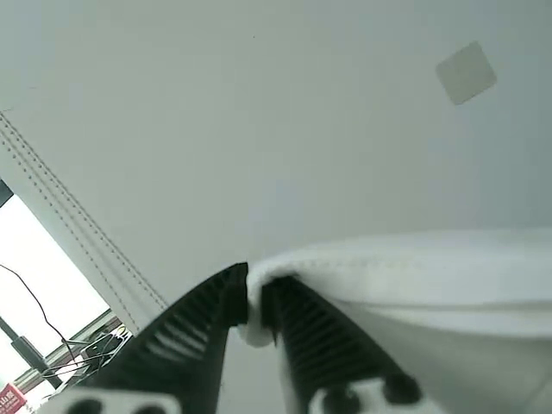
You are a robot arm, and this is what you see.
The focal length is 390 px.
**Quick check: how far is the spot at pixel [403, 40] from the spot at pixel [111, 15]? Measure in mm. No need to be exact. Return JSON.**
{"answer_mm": 407}

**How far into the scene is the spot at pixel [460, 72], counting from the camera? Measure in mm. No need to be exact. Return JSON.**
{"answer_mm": 503}

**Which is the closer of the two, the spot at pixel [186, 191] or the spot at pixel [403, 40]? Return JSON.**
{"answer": "spot at pixel [403, 40]"}

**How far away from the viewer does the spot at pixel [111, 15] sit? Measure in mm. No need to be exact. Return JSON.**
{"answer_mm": 558}

